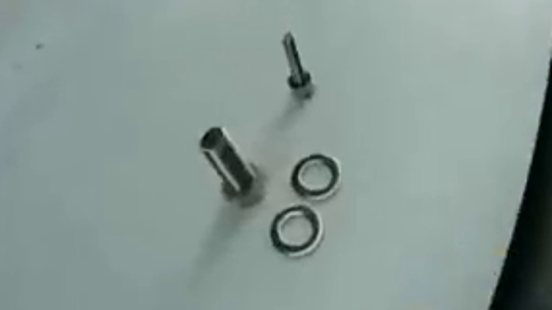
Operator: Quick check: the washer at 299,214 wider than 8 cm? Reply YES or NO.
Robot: NO
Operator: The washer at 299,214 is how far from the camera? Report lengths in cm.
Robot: 27.5 cm
